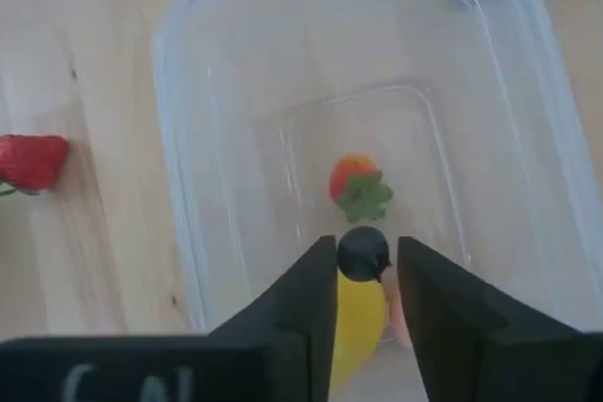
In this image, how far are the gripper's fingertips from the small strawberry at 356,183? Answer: approx 8.6 centimetres
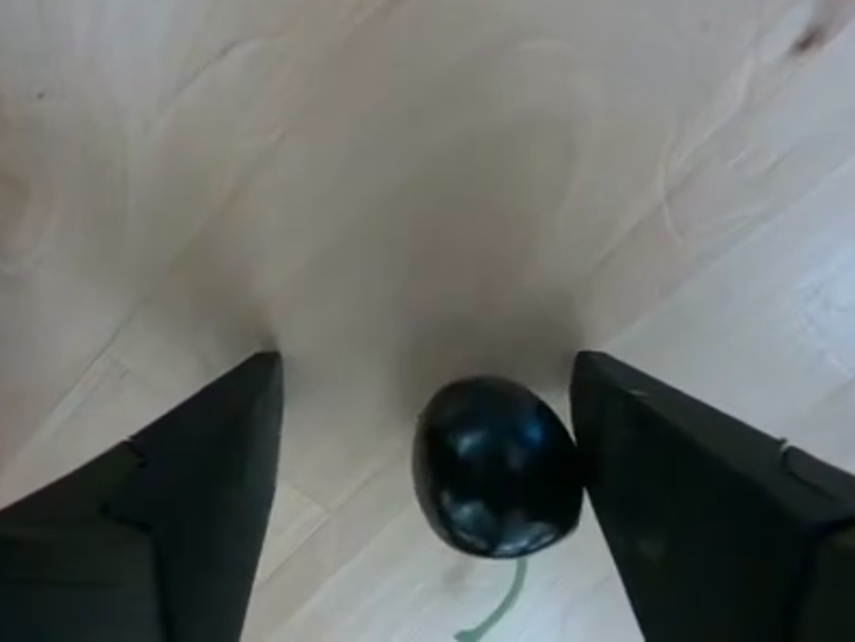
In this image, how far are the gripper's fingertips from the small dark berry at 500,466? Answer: approx 2.2 centimetres
